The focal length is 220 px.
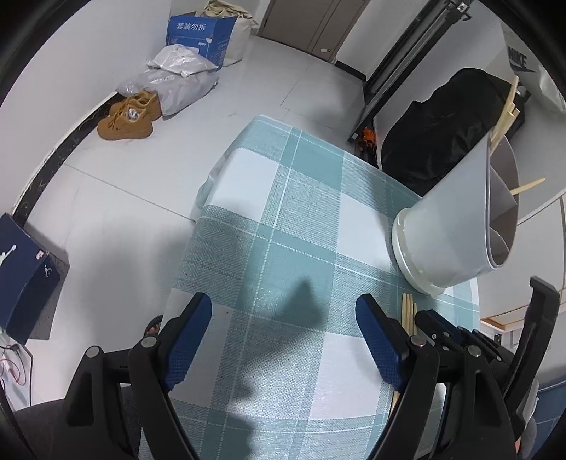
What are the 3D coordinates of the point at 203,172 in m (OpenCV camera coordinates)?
(-0.266, -0.234, 0.674)

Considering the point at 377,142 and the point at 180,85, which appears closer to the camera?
the point at 180,85

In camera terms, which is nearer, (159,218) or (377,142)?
(159,218)

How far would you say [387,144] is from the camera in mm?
563

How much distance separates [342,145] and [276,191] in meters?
0.97

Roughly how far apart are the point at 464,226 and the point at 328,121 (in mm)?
1139

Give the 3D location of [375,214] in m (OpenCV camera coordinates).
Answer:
(0.109, -0.032, 0.237)

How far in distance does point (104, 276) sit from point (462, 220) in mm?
719

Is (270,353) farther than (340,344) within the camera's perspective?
No

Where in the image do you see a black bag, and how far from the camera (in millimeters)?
(439, 141), 352 millimeters

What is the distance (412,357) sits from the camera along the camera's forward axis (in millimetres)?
63

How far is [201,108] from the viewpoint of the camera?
2.608 feet

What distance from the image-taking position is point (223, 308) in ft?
0.47

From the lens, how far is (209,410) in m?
0.11

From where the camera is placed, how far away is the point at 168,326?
78mm

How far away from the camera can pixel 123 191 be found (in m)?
0.55

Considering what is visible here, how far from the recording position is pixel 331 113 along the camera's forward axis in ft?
3.67

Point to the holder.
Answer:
[449,226]

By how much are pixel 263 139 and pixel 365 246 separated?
0.517 ft
